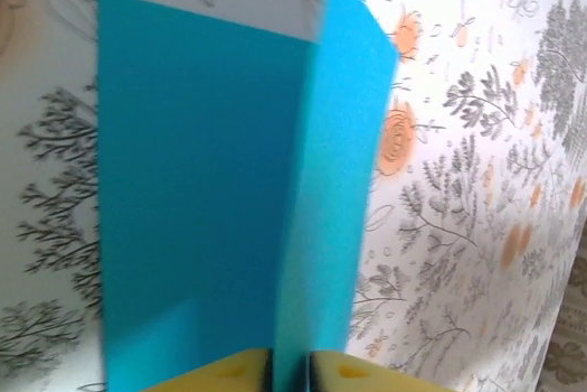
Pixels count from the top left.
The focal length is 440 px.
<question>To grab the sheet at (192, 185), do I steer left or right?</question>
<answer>I'm going with left.</answer>
